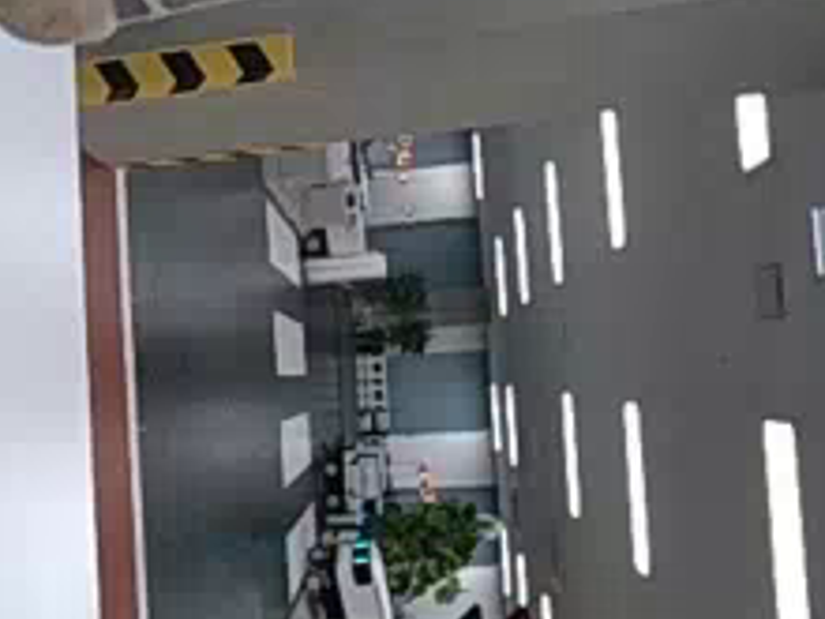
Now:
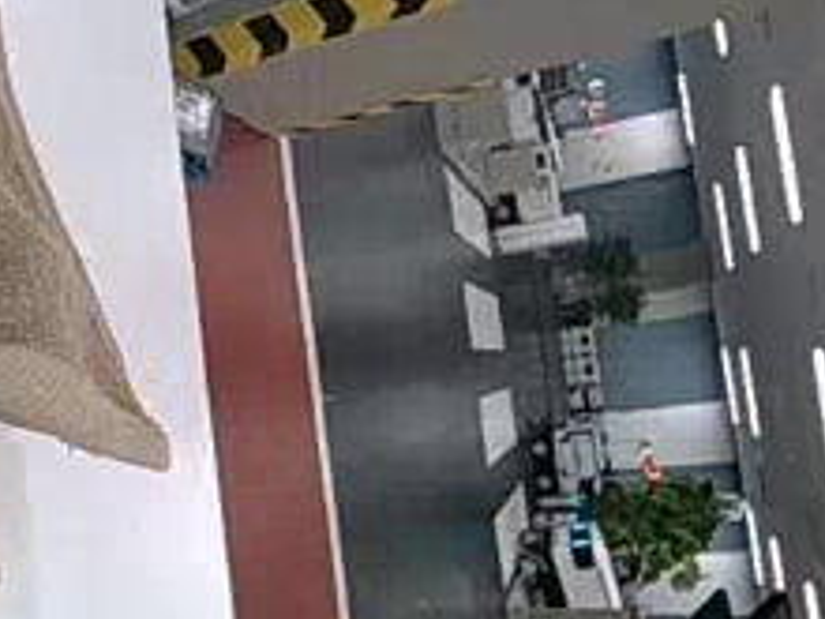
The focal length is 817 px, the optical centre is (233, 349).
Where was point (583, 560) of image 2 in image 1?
[362, 577]
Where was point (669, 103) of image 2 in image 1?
[464, 157]
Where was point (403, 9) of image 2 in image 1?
[247, 77]
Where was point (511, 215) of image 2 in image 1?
[321, 248]
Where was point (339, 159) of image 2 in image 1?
[172, 189]
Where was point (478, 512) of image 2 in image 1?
[273, 530]
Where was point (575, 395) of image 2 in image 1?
[365, 419]
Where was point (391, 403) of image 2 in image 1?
[201, 427]
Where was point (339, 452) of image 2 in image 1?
[150, 476]
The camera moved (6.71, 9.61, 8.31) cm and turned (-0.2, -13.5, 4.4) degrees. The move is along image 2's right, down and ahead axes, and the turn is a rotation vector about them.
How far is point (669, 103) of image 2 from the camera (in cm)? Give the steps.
Same point in image 1: (464, 157)
Lens distortion: small
Without the rotation = (464, 157) rotated by (0.2, 13.5, -4.4) degrees = (673, 108)
Disparity in y = 108 - 103 = 5 px, too small to triangulate
Depth by eye ≈ 1159.2 cm
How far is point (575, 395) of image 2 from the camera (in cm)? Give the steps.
Same point in image 1: (365, 419)
Lens distortion: small
Without the rotation = (365, 419) rotated by (0.2, 13.5, -4.4) degrees = (580, 402)
Disparity in y = 402 - 395 = 7 px, too small to triangulate
Depth by eye ≈ 1206.7 cm
